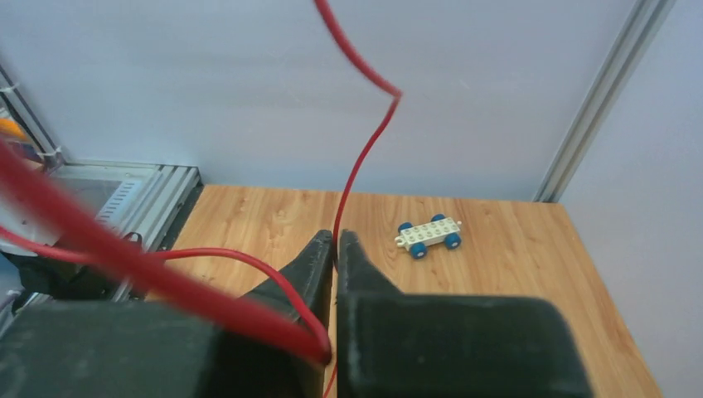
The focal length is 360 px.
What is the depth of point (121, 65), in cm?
60.5
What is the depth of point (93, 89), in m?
0.642
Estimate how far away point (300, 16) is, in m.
0.532
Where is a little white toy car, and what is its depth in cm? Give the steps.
Pixel: (418, 236)
Edges: (396, 244), (459, 228)
Size in pixels = √((459 - 396)² + (244 - 228)²) = 65 px
True size ≈ 11.2 cm
Depth = focal length · true size / size in pixels = 360 · 11.2 / 65 = 62.0 cm
